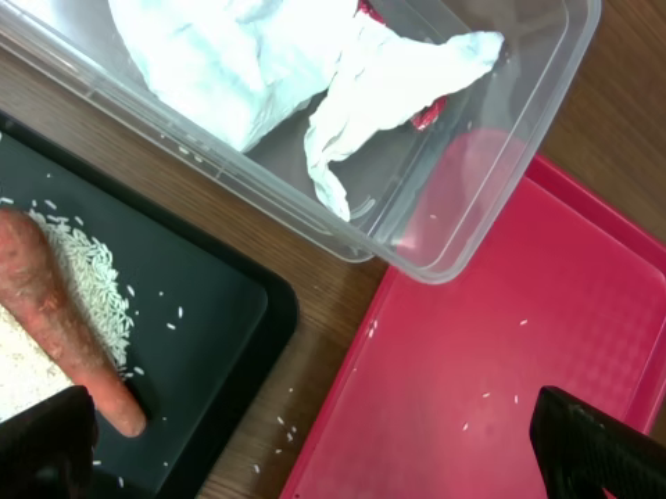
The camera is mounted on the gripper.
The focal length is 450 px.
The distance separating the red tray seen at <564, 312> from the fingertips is 35 cm.
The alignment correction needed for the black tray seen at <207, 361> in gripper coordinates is 7 cm to the left and 12 cm down.
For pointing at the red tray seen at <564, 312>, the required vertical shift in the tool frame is down.
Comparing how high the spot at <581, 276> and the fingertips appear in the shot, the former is higher.
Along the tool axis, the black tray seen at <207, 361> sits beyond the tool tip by 16 cm.
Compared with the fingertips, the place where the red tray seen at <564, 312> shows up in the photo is higher.
